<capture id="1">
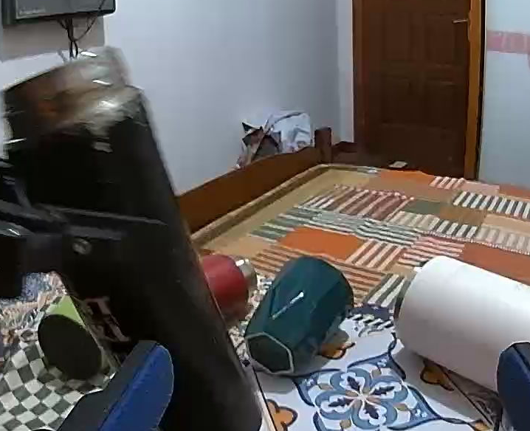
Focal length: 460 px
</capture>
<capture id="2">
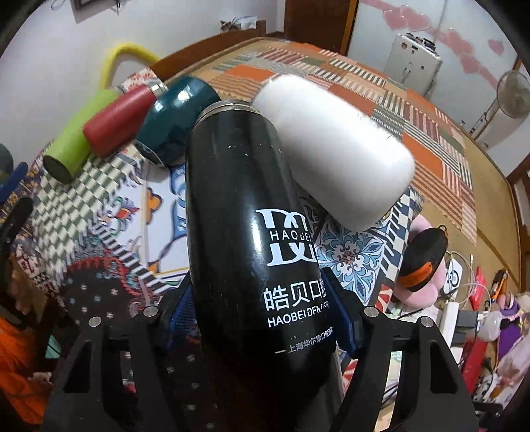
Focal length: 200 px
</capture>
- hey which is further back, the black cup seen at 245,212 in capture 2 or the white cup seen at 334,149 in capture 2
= white cup
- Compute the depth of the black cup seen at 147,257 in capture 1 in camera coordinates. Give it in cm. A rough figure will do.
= 16
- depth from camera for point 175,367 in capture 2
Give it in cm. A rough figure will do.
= 12
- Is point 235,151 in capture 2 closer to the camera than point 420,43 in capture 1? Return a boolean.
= true
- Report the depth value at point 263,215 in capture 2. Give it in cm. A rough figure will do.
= 8
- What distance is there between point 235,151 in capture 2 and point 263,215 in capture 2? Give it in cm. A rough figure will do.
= 4
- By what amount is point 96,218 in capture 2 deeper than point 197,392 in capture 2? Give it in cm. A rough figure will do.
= 6
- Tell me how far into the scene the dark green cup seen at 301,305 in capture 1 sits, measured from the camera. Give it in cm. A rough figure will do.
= 35
